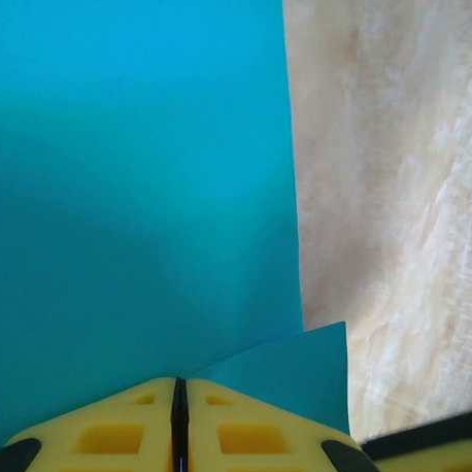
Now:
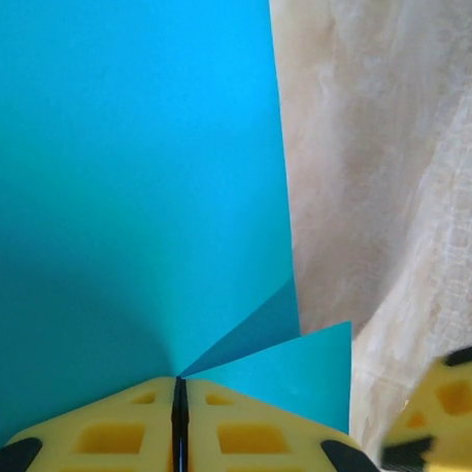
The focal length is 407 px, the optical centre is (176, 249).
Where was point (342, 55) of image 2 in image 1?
[364, 63]
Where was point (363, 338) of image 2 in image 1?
[377, 347]
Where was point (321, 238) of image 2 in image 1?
[338, 240]
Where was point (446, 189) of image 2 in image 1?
[463, 206]
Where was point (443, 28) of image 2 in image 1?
[462, 47]
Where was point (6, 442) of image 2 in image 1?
on the gripper
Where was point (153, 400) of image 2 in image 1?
on the gripper
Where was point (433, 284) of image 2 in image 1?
[448, 302]
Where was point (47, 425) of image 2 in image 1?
on the gripper
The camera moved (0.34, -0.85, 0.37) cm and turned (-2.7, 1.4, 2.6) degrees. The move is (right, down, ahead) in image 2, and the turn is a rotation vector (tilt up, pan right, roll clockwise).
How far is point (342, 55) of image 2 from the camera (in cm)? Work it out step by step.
Same point in image 1: (364, 63)
Lens distortion: small
Corrected for the turn = (364, 63) rotated by (2.7, -1.4, -2.6) degrees = (347, 33)
Disparity in y = 33 - 55 = -22 px
Pixels from centre = 33 - 249 = -216 px
Depth = (focal length * move down - pixels from centre * move ahead) / disparity = (407 * (-0.85) - (-216) * 0.37) / (-22) = (-345.95 - (-79.92)) / (-22) = -266.03 / (-22) = 12.1 cm
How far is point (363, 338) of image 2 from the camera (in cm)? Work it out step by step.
Same point in image 1: (377, 347)
Lens distortion: small
Corrected for the turn = (377, 347) rotated by (2.7, -1.4, -2.6) degrees = (367, 317)
Disparity in y = 317 - 338 = -21 px
Pixels from centre = 317 - 249 = 68 px
Depth = (focal length * move down - pixels from centre * move ahead) / disparity = (407 * (-0.85) - 68 * 0.37) / (-21) = (-345.95 - 25.16) / (-21) = -371.11 / (-21) = 17.7 cm
